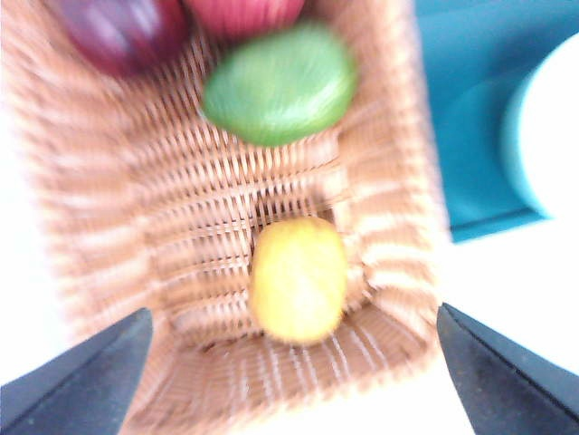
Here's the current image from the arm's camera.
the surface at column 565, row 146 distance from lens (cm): 27.5
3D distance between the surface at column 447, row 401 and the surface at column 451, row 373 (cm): 20.4
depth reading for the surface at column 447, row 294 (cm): 21.6
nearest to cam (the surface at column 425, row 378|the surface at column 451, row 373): surface at column 451, row 373
